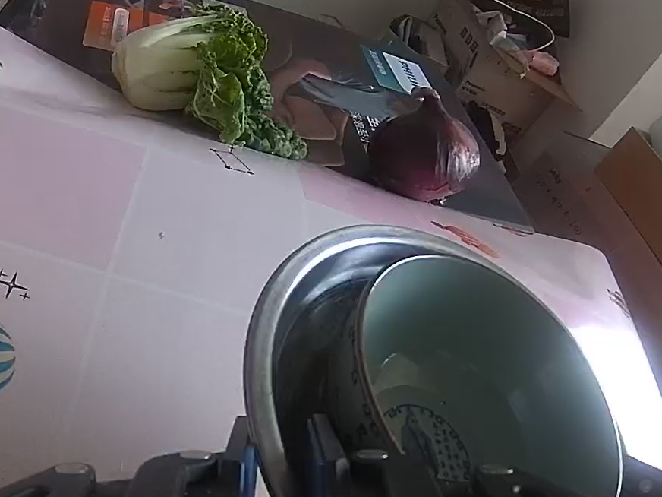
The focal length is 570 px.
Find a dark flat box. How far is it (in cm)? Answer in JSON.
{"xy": [96, 7], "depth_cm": 51.4}
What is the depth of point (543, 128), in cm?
144.4
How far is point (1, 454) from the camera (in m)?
0.198
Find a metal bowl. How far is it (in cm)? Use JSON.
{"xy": [278, 311], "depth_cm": 15.5}
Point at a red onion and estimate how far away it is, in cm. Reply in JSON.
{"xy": [427, 151], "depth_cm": 46.1}
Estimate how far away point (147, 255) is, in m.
0.288
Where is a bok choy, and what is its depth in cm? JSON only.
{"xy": [195, 71], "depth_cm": 40.7}
